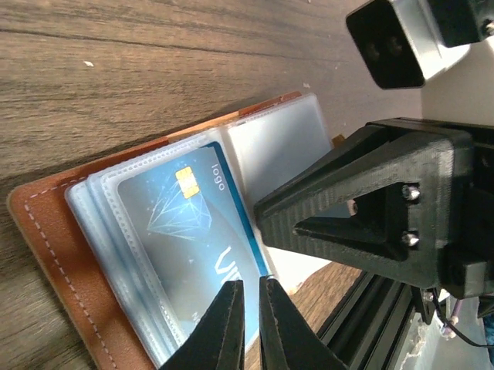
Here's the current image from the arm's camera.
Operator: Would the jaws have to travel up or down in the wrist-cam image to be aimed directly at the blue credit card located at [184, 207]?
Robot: up
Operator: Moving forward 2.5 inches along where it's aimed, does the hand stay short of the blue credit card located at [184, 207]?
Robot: no
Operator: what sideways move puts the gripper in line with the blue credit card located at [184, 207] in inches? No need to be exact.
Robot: 1 left
